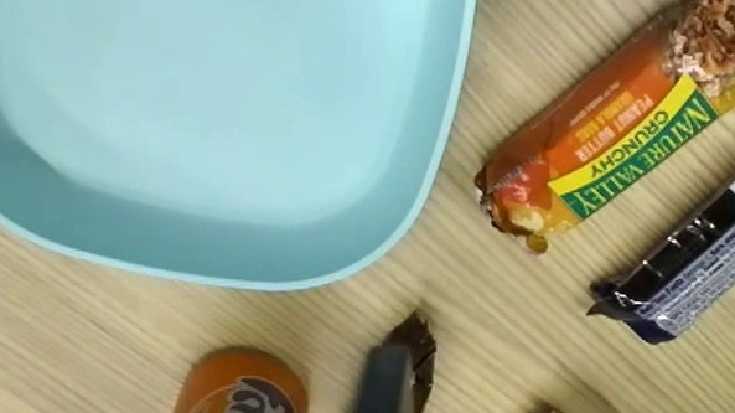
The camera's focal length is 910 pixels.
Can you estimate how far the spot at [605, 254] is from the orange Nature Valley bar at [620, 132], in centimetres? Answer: 6.9cm.
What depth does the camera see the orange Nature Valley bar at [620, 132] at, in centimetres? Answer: 33.7cm.
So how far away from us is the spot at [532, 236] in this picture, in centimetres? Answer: 36.4cm.
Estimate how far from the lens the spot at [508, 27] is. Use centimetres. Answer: 34.9cm.
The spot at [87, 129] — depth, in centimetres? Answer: 37.4cm.
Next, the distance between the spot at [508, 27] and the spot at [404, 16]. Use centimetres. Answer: 4.0cm.
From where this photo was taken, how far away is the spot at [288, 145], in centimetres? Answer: 37.1cm.
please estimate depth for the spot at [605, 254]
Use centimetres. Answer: 38.5cm.
